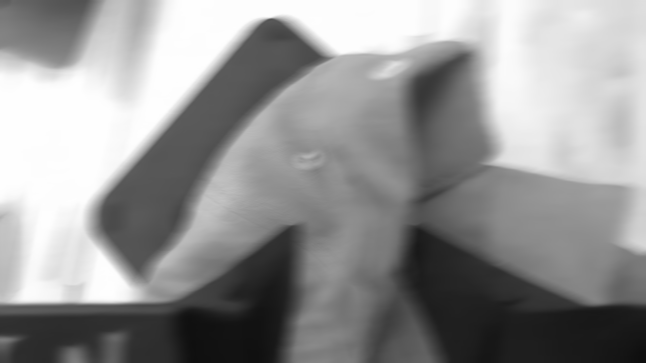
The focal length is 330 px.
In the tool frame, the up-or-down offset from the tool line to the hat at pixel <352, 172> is 0.017 metres up.
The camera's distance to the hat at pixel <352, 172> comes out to 0.124 metres.
